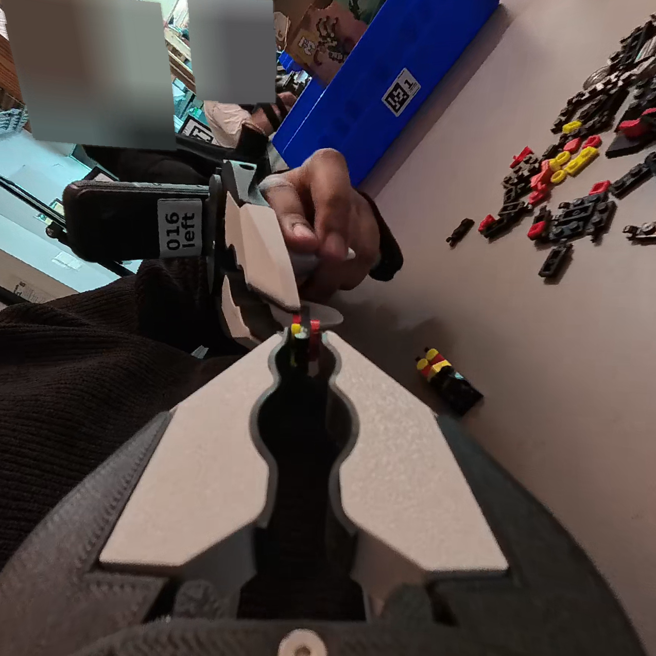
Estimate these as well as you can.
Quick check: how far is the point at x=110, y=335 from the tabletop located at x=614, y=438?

Approx. 38.2 cm.

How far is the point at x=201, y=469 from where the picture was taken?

Approx. 7.6 cm.

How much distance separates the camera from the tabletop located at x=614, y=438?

Approx. 16.3 cm.

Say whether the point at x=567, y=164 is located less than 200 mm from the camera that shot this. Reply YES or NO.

NO.

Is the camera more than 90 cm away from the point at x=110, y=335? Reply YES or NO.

NO.

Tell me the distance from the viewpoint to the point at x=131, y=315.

Approx. 43.2 cm.

